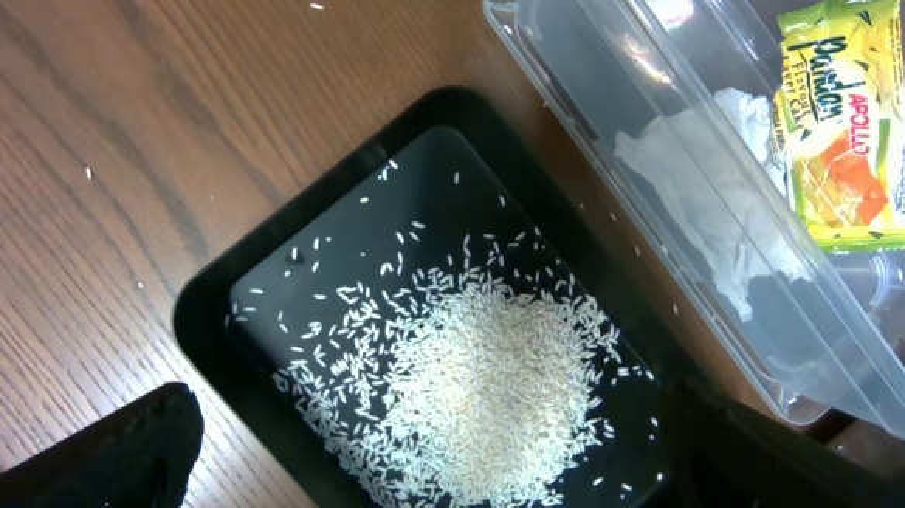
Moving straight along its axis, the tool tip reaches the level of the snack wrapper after one hundred eighty-seven millimetres.
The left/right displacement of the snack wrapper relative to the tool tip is two hundred twelve millimetres to the right.
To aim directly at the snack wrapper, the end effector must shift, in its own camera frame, up.
